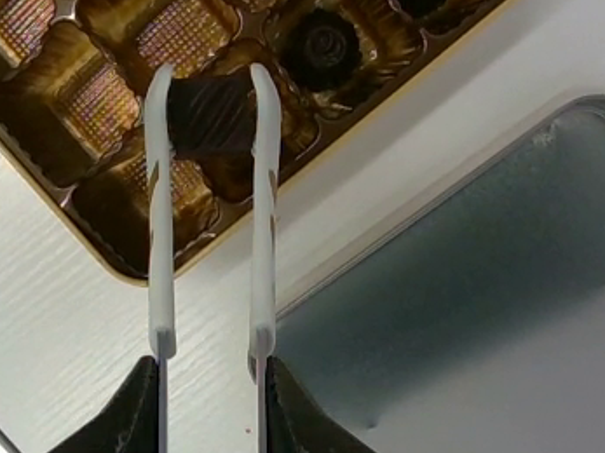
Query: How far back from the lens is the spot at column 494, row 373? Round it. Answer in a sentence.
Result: Measured from the camera, the spot at column 494, row 373 is 12 in away.
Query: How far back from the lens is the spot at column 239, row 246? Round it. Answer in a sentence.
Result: Measured from the camera, the spot at column 239, row 246 is 11 in away.
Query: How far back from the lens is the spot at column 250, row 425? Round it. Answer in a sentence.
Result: Measured from the camera, the spot at column 250, row 425 is 12 in away.
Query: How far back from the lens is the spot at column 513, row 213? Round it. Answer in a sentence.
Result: Measured from the camera, the spot at column 513, row 213 is 12 in away.
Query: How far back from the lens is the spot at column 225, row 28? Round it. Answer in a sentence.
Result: Measured from the camera, the spot at column 225, row 28 is 10 in away.
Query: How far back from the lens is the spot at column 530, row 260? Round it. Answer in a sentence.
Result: Measured from the camera, the spot at column 530, row 260 is 12 in away.
